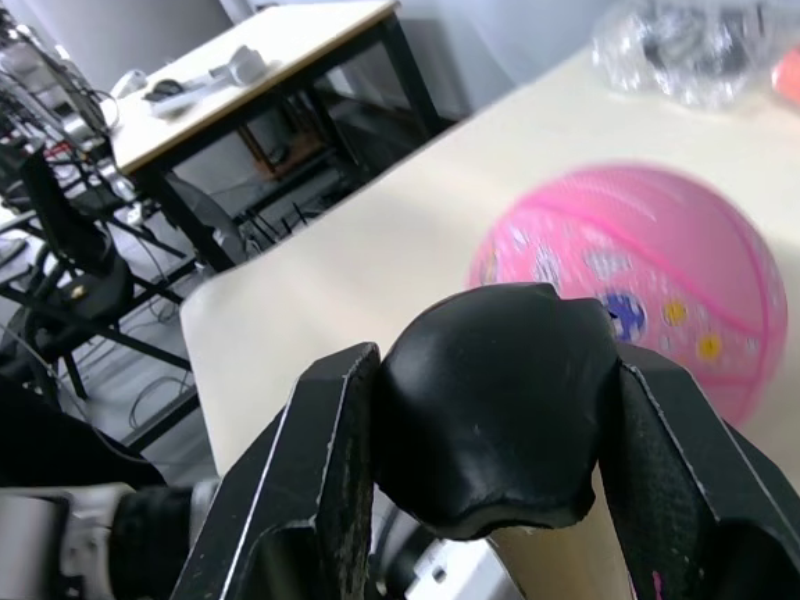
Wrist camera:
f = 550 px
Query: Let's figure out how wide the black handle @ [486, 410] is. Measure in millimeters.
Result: My estimate is 38 mm.
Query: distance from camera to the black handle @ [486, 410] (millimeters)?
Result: Roughly 77 mm.
